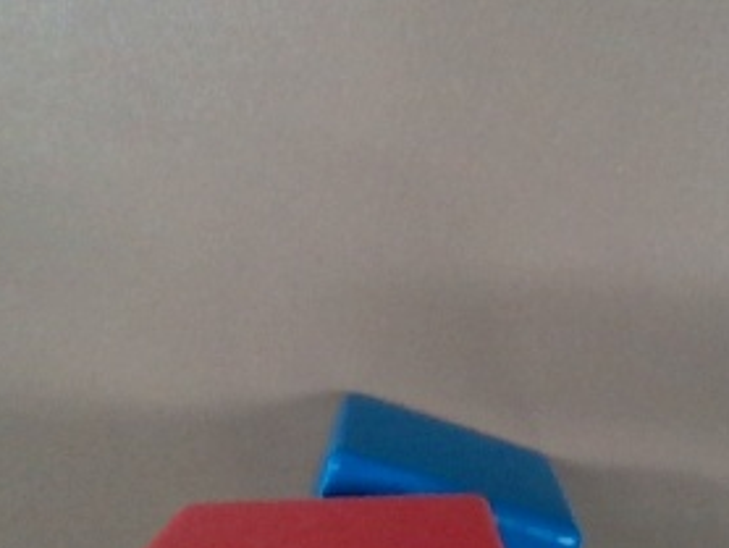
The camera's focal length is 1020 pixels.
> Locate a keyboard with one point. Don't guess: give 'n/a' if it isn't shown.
n/a
> depth of the blue cube near (x=462, y=449)
Don't guess: give 'n/a' if it isn't shown.
The blue cube near (x=462, y=449) is at a depth of 21.2 centimetres.
> Kindly provide the distance between the surface at (x=475, y=321) and the surface at (x=292, y=297).
The 3D distance between the surface at (x=475, y=321) and the surface at (x=292, y=297) comes to 4.1 centimetres.
